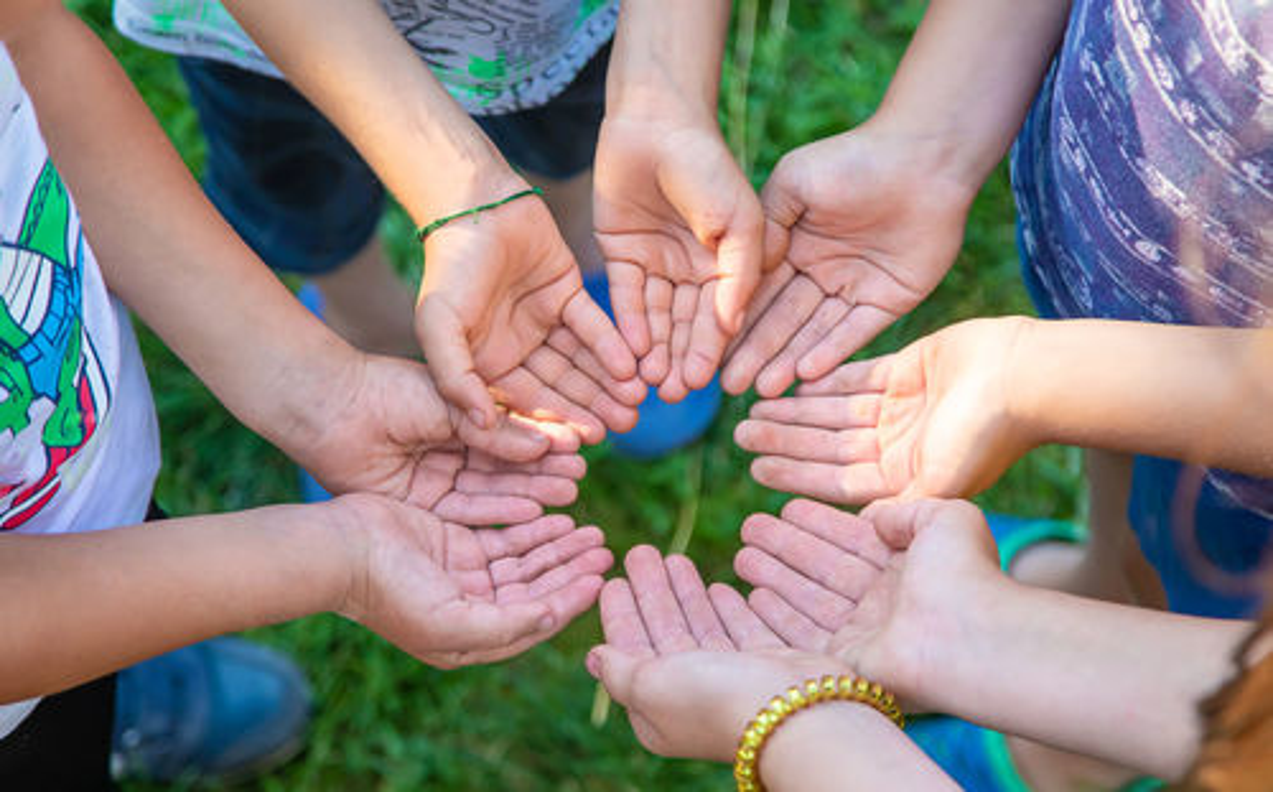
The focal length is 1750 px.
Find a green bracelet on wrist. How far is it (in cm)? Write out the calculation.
Pixel: (474, 210)
Edge pixels: (416, 233), (541, 189)
Apparent size = √((541 - 416)² + (233 - 189)²) = 133 px
Real size ≈ 5.0 cm
Distance from the camera = focal length × real size / apparent size = 1750 × 5.0 / 133 = 65.8 cm
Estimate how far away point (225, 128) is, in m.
0.712
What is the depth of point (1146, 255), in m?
0.557
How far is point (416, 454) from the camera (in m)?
0.651
